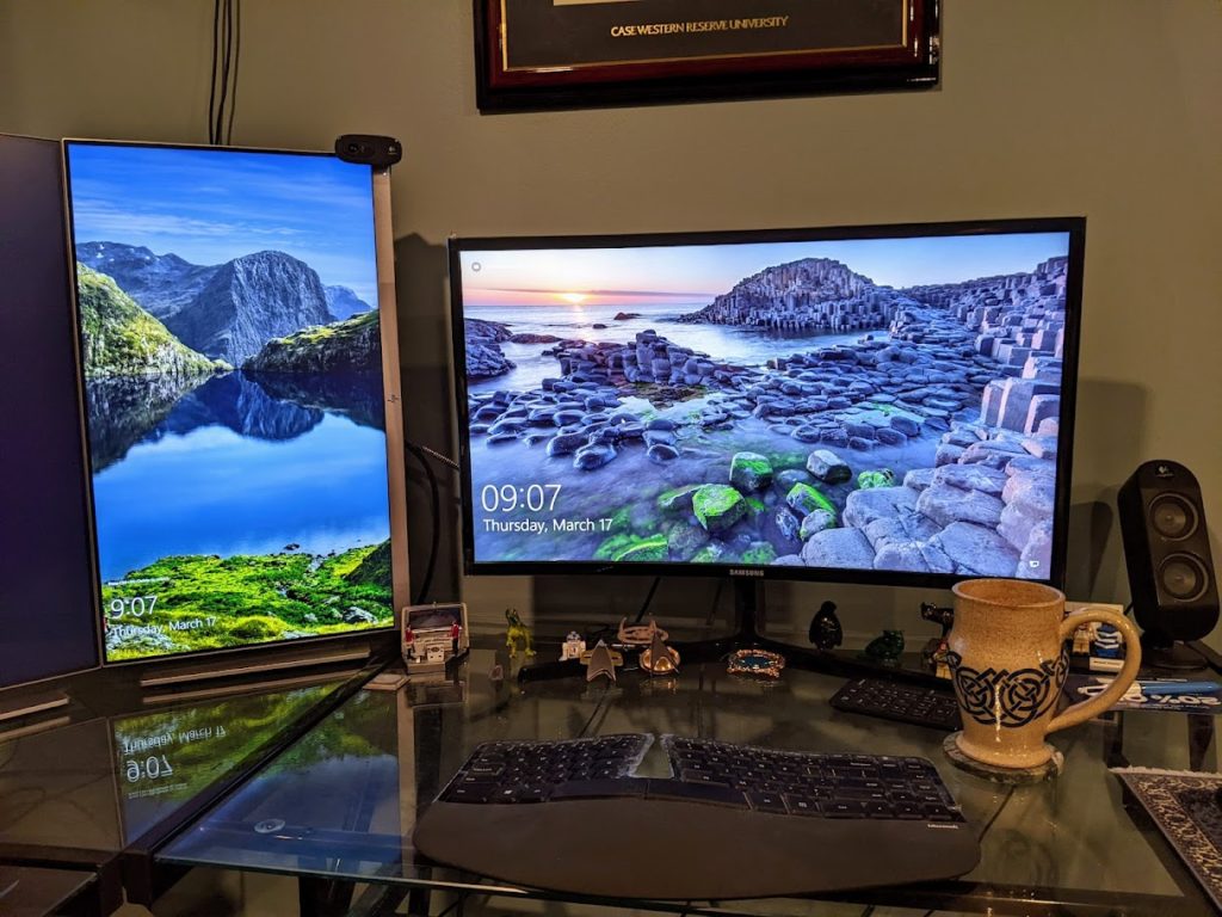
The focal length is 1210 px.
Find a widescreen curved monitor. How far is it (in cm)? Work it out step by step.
Pixel: (772, 404)
Edge pixels: (460, 408), (1071, 394)
Apparent size = √((1071 - 460)² + (408 - 394)²) = 611 px
True size ≈ 58.4 cm
Distance from the camera = focal length × true size / apparent size = 1210 × 58.4 / 611 = 115.7 cm
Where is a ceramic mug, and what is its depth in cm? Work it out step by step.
Pixel: (1020, 668)
Edge pixels: (1006, 765), (1035, 584)
Apparent size = √((1035 - 1006)² + (765 - 584)²) = 183 px
True size ≈ 14.2 cm
Distance from the camera = focal length × true size / apparent size = 1210 × 14.2 / 183 = 93.9 cm
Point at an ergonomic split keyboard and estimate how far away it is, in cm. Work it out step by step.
Pixel: (693, 818)
Edge pixels: (424, 813), (971, 832)
Apparent size = √((971 - 424)² + (832 - 813)²) = 547 px
True size ≈ 39.1 cm
Distance from the camera = focal length × true size / apparent size = 1210 × 39.1 / 547 = 86.5 cm
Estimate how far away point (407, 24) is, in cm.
131.2
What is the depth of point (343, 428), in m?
1.235
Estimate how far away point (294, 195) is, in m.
1.214
